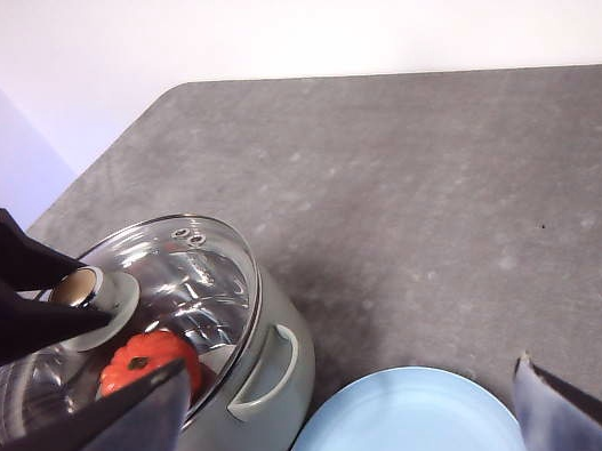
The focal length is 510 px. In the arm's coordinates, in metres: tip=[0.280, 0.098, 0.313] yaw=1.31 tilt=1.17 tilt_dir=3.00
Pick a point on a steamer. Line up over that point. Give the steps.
Steamer: at (263, 388)
Spot straight below the gripper: below the image
Error right in the image ~ -0.117 m
Error up in the image ~ 0.130 m
Image right, in the arm's axes = (cos(yaw), sin(yaw)) = (cos(1.31), sin(1.31)) = (0.258, 0.966)
Image up, in the arm's axes = (-sin(yaw), cos(yaw)) = (-0.966, 0.258)
Move = error right * image right + error up * image up = -0.117 * (0.258, 0.966) + 0.130 * (-0.966, 0.258) = (-0.156, -0.079) m
Goal = tip + move = (0.280, 0.098) + (-0.156, -0.079) = (0.124, 0.019) m
Length of the move = sqrt((-0.156)**2 + (-0.079)**2) = 0.175 m
Lined up before the move (within 0.02 m)? 0.175 >= 0.02, so no
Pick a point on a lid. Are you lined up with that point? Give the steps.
Lid: at (200, 274)
Spot straight below the gripper: below the image
Error right in the image ~ -0.207 m
Error up in the image ~ 0.280 m
Image right, in the arm's axes = (cos(yaw), sin(yaw)) = (cos(1.31), sin(1.31)) = (0.258, 0.966)
Image up, in the arm's axes = (-sin(yaw), cos(yaw)) = (-0.966, 0.258)
Move = error right * image right + error up * image up = -0.207 * (0.258, 0.966) + 0.280 * (-0.966, 0.258) = (-0.324, -0.128) m
Goal = tip + move = (0.280, 0.098) + (-0.324, -0.128) = (-0.044, -0.030) m
Length of the move = sqrt((-0.324)**2 + (-0.128)**2) = 0.348 m
Lined up (within 0.02 m)? 0.348 >= 0.02, so no
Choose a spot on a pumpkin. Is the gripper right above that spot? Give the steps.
Pumpkin: at (146, 359)
Spot straight below the gripper: below the image
Error right in the image ~ -0.230 m
Error up in the image ~ 0.179 m
Image right, in the arm's axes = (cos(yaw), sin(yaw)) = (cos(1.31), sin(1.31)) = (0.258, 0.966)
Image up, in the arm's axes = (-sin(yaw), cos(yaw)) = (-0.966, 0.258)
Move = error right * image right + error up * image up = -0.230 * (0.258, 0.966) + 0.179 * (-0.966, 0.258) = (-0.232, -0.176) m
Goal = tip + move = (0.280, 0.098) + (-0.232, -0.176) = (0.048, -0.078) m
Length of the move = sqrt((-0.232)**2 + (-0.176)**2) = 0.291 m
Lined up (within 0.02 m)? 0.291 >= 0.02, so no
